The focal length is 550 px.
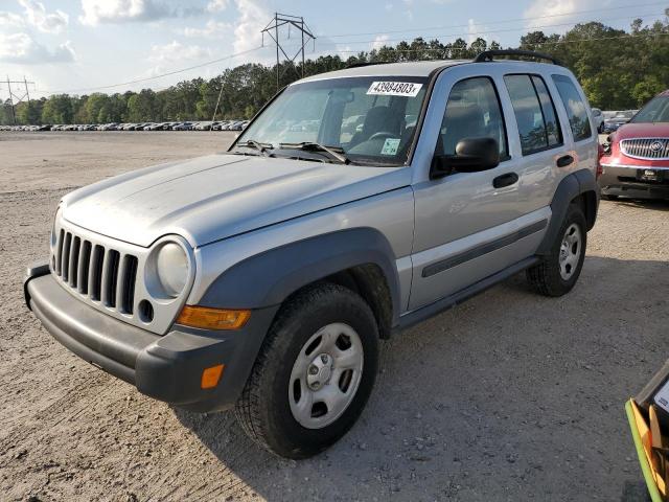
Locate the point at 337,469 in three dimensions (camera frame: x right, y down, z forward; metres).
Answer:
(0.01, 1.05, 2.66)

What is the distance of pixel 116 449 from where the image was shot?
282 cm

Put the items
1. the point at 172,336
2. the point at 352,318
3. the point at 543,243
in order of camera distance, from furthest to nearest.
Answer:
the point at 543,243
the point at 352,318
the point at 172,336

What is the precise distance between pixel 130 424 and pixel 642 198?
8014 mm

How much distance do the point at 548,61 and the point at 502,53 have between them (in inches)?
45.5

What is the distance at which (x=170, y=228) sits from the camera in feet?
7.80

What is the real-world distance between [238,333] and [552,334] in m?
2.76

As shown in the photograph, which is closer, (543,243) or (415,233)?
(415,233)

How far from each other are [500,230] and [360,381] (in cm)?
161

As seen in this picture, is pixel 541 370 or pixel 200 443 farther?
pixel 541 370

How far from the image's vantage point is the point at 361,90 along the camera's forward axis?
3668 mm

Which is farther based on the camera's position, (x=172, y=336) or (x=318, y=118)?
(x=318, y=118)

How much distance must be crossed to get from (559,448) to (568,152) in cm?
265

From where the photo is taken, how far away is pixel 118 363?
2344 millimetres

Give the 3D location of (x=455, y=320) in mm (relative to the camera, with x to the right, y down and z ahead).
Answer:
(962, 554, 4391)

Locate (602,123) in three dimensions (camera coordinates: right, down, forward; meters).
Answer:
(5.99, -2.84, 12.31)

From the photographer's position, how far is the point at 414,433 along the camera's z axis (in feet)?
9.56

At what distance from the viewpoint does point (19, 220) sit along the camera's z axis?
8.10 meters

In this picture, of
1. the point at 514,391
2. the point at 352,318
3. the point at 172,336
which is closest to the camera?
the point at 172,336

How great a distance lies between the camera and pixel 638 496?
2.14 meters

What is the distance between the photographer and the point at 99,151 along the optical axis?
26.7 meters

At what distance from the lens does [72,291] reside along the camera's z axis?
9.19 feet

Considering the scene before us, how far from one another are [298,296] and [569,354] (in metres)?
2.24
